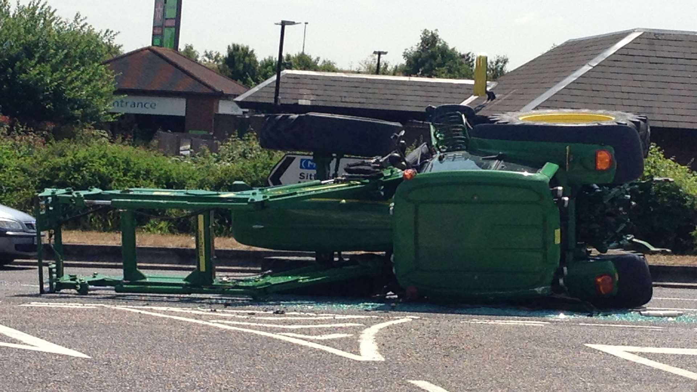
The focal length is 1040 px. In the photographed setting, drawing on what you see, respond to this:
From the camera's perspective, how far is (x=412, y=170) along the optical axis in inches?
364

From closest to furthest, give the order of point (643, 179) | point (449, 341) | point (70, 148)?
point (449, 341), point (643, 179), point (70, 148)

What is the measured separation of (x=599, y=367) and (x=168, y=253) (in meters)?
10.6

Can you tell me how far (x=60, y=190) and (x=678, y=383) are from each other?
19.7 feet

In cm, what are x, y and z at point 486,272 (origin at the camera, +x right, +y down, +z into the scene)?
(120, 67, 909)

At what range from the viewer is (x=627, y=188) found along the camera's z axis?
32.9 feet

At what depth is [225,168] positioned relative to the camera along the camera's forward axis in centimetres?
2078

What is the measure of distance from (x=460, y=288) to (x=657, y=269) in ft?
26.2

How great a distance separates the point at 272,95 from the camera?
39.5 m

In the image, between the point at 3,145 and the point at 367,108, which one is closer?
the point at 3,145

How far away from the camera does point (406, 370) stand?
21.2ft

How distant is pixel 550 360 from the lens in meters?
6.85

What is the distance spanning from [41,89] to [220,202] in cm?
3281

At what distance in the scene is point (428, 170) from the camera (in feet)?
32.3

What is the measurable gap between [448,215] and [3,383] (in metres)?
4.24

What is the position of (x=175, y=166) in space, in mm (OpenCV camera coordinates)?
(-3490, -605, 21016)

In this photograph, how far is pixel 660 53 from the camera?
31547 millimetres

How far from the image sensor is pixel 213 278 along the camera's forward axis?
31.7ft

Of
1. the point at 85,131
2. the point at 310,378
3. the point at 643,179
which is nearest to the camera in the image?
the point at 310,378

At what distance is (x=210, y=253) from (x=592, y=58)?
2499cm

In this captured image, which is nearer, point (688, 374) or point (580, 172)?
point (688, 374)

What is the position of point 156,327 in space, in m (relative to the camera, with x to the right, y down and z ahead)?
(-1.40, 0.96, 7.57)

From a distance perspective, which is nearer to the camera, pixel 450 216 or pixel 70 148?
pixel 450 216
